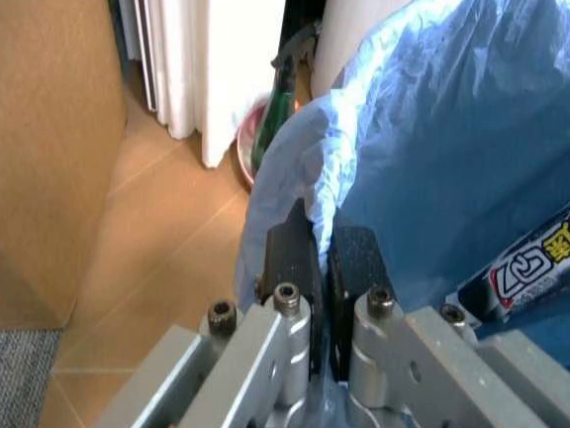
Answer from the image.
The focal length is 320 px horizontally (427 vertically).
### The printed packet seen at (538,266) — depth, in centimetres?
20.0cm.

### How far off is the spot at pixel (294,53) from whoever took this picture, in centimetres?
47.8cm.

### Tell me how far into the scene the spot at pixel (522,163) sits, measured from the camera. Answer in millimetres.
189mm.

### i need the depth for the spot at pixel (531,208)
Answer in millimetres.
198mm.

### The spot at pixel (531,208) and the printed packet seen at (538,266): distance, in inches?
1.1in.

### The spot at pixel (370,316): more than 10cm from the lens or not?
No.

